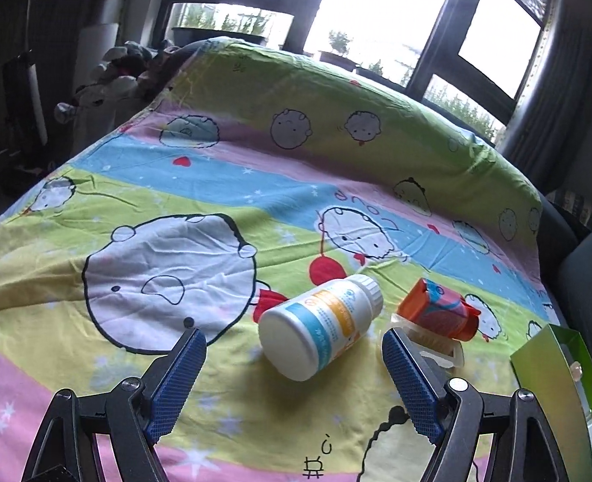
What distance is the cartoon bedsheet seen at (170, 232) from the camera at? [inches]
8.6 inches
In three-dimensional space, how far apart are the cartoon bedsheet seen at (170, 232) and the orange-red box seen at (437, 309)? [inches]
9.7 inches
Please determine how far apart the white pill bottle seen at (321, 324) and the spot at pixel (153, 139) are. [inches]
15.2 inches
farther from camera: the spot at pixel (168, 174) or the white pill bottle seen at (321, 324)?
The spot at pixel (168, 174)
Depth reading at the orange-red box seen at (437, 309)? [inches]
7.9 inches
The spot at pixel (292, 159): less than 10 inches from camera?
No
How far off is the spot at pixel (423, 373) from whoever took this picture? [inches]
3.0 inches
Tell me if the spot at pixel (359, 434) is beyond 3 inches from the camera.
Yes
